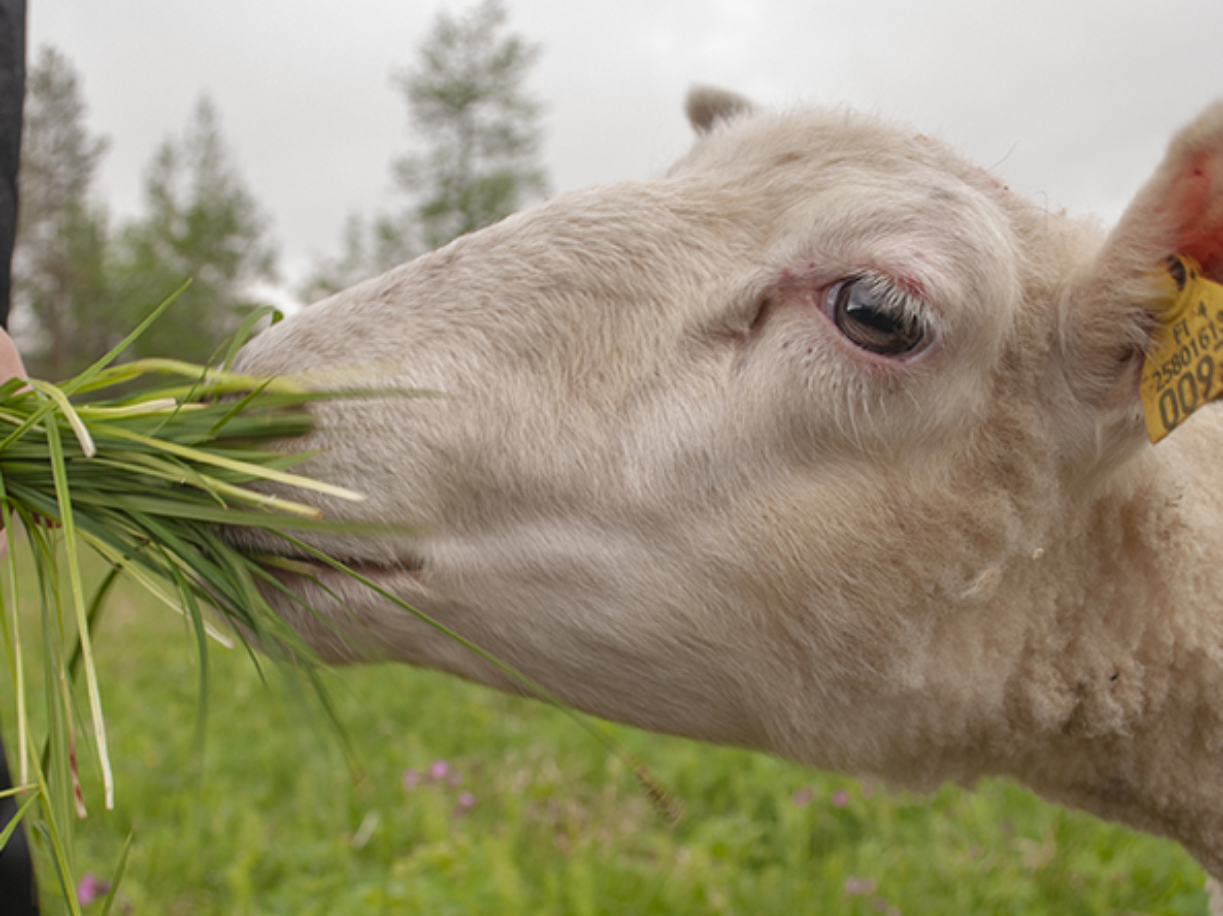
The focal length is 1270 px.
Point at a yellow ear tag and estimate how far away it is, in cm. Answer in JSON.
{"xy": [1195, 347], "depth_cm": 38.7}
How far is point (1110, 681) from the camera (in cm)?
43.8
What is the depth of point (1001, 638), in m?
0.44
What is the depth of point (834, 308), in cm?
42.4
